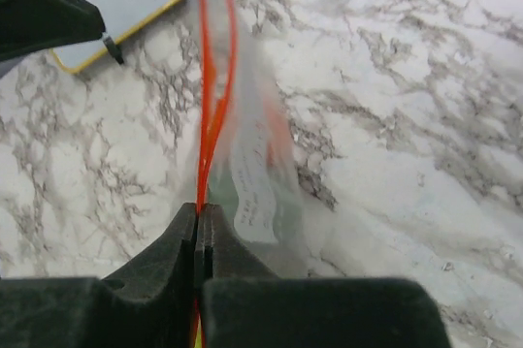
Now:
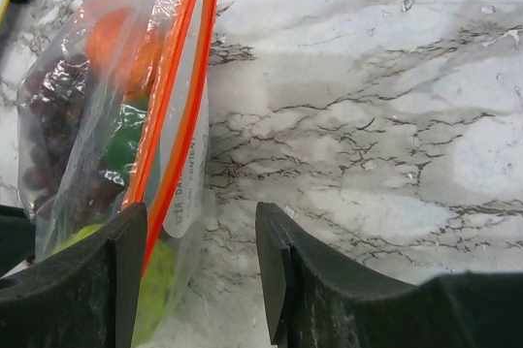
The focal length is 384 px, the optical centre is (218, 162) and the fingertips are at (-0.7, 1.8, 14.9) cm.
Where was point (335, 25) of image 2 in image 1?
[397, 238]
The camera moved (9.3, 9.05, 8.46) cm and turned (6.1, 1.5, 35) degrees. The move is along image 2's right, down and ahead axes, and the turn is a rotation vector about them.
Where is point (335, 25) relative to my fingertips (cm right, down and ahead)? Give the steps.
Same point in image 1: (397, 238)
Lens distortion: small
With the camera's turn undone = (397, 238) rotated by (-6.1, -1.5, -35) degrees = (410, 163)
Parallax in y = 163 - 25 = 138 px
Pixels from centre = 163 - 162 = 1 px
Depth = (focal length × move down - pixels from centre × move ahead) / parallax = (384 × 9.05 - 1 × 8.46) / 138 = (3475.2 - 8.46) / 138 = 3466.74 / 138 = 25.1 cm
Right of the camera = (x - centre x) × depth / focal length = (335 - 218) × 25.1 / 384 = 7.6 cm
Down from the camera = (y - centre y) × depth / focal length = (25 - 162) × 25.1 / 384 = -9.0 cm
Offset = (right, down, depth) - fingertips = (7.6, -9.0, 25.1) - (-0.7, 1.8, 14.9) = (8.3, -10.8, 10.2) cm
Between the fingers? no
